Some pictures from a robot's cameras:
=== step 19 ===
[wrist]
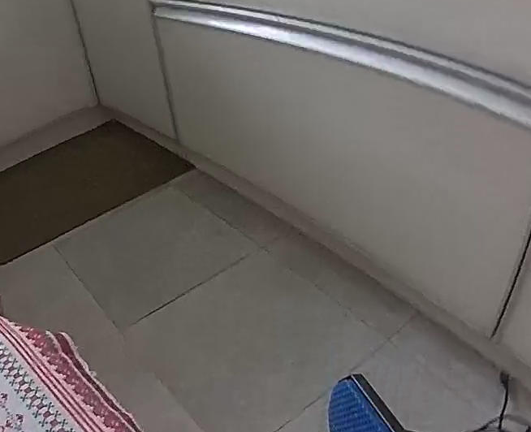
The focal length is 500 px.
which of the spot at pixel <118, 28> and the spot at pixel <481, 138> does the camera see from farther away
Between the spot at pixel <118, 28> and the spot at pixel <481, 138>, the greater distance from the camera belongs to the spot at pixel <118, 28>.

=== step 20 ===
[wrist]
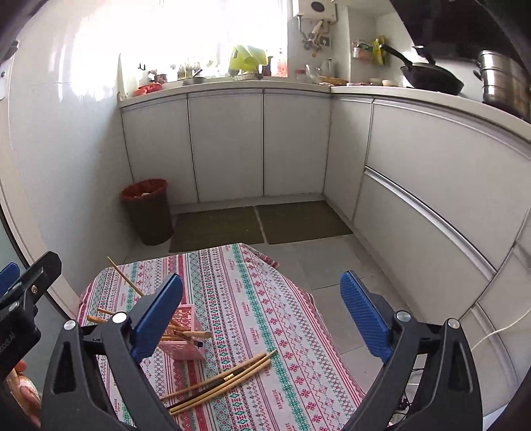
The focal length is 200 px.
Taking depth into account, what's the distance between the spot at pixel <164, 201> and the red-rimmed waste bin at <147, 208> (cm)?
distance from the spot at pixel <164, 201> to the red-rimmed waste bin at <147, 208> is roughly 10.2 centimeters

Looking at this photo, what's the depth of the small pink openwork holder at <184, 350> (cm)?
Relative to the camera, the small pink openwork holder at <184, 350> sits at a depth of 27.2 centimeters.

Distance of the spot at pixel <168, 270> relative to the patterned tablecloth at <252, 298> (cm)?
A straight line from the patterned tablecloth at <252, 298> to the spot at pixel <168, 270> would be 24.0 centimeters long.

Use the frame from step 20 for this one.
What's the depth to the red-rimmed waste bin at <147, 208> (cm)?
The scene depth at the red-rimmed waste bin at <147, 208> is 88.1 centimeters.

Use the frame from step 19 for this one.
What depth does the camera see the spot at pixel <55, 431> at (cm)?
The scene depth at the spot at pixel <55, 431> is 33.3 centimeters.

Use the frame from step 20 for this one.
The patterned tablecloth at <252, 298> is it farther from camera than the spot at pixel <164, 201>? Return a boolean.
False

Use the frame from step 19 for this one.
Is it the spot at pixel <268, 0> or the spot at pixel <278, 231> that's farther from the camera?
Of the two, the spot at pixel <268, 0> and the spot at pixel <278, 231>, the farther is the spot at pixel <278, 231>.

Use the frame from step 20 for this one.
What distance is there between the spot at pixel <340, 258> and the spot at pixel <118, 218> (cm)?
The spot at pixel <340, 258> and the spot at pixel <118, 218> are 112.3 centimeters apart.

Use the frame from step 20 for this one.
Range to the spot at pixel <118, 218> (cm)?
In camera coordinates, the spot at pixel <118, 218> has a depth of 85.4 centimeters.

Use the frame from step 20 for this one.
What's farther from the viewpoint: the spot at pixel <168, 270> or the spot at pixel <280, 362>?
Between the spot at pixel <168, 270> and the spot at pixel <280, 362>, the more distant from the lens is the spot at pixel <168, 270>.

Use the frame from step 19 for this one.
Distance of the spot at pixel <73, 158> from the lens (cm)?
Looking through the camera, the spot at pixel <73, 158> is about 121.2 centimeters away.

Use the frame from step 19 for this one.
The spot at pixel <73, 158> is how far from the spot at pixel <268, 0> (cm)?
The actual distance between the spot at pixel <268, 0> and the spot at pixel <73, 158> is close to 77.1 centimeters.

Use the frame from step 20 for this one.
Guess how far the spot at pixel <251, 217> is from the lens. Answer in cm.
The depth of the spot at pixel <251, 217> is 122.3 centimeters.

